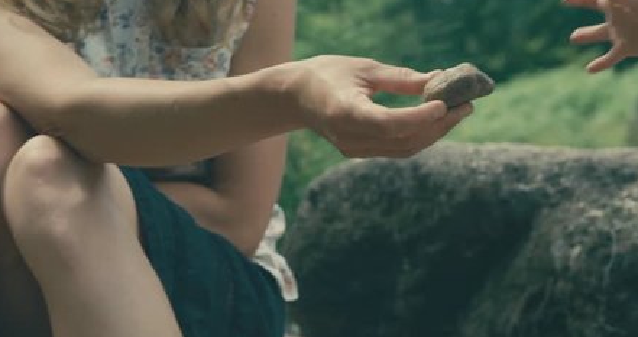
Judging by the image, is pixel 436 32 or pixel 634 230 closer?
pixel 634 230

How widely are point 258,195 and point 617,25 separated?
2.11 ft

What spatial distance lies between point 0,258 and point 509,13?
10.4 metres

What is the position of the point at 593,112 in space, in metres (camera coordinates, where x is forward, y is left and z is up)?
(11.19, -1.62, 0.33)

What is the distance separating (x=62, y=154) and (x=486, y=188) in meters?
1.35

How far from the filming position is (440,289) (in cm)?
393

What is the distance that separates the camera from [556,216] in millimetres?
3631

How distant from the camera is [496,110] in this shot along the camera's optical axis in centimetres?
1126

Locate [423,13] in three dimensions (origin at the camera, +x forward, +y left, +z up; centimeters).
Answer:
(1136, -62, 93)

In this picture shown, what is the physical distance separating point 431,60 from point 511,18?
3369 millimetres

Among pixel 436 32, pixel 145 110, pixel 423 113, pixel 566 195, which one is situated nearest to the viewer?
pixel 423 113

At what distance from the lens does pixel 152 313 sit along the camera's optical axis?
2.61 metres

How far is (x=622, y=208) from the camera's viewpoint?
3514 millimetres

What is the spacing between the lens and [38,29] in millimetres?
2792

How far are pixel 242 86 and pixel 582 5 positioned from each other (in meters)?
0.68

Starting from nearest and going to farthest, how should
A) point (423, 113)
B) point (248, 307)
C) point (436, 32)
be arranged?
point (423, 113)
point (248, 307)
point (436, 32)

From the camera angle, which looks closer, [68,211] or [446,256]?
[68,211]

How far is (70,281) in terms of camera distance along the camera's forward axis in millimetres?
2580

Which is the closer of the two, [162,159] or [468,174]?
[162,159]

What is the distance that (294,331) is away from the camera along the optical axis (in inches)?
216

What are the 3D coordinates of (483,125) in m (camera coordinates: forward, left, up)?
(10.96, -0.95, 0.25)

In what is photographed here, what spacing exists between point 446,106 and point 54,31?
3.12 ft

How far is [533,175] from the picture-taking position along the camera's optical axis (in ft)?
12.2
